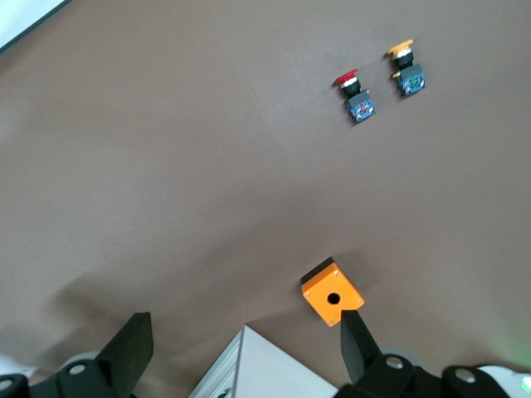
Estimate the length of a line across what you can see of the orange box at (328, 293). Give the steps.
Real span ≈ 7.5 cm
Opposite edges: (312, 306), (347, 279)
Span in the image = sqrt((347 - 312)^2 + (306 - 279)^2) = 44 px
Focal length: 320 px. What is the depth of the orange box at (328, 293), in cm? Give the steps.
Depth = focal length * real span / span in the image = 320 * 7.5 / 44 = 54.5 cm
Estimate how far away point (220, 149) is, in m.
0.554
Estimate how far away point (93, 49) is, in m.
0.531
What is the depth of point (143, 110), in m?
0.547
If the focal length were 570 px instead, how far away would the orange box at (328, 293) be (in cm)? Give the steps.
Depth = focal length * real span / span in the image = 570 * 7.5 / 44 = 97.2 cm
